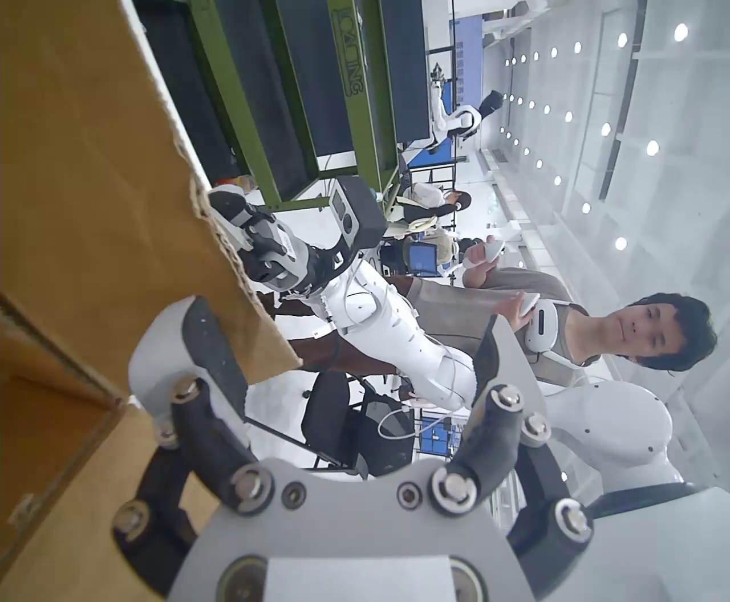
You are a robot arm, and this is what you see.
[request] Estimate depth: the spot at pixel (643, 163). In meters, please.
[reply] Close to 3.404 m.
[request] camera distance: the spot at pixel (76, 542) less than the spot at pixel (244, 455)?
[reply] No
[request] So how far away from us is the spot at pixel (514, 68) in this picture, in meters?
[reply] Maybe 5.402 m.
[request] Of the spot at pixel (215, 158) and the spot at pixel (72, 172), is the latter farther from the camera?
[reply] No
